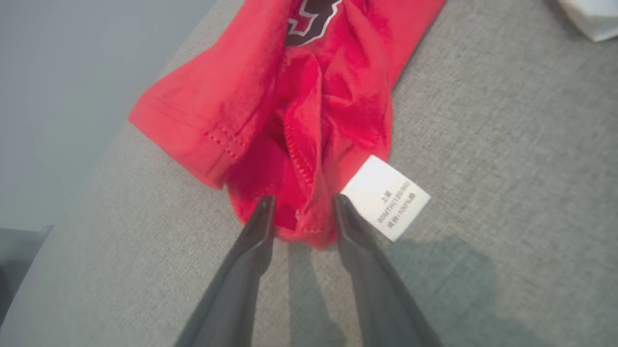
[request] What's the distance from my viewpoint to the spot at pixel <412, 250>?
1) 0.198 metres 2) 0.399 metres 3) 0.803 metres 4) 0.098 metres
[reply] 4)
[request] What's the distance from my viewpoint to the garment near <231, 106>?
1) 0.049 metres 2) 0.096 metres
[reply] 2)
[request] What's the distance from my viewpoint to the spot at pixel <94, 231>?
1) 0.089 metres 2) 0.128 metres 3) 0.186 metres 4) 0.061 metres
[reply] 3)
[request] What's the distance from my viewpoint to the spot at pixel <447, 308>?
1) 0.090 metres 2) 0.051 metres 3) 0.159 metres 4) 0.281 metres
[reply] 1)
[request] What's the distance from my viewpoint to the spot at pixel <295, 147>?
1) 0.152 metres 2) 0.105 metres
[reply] 2)
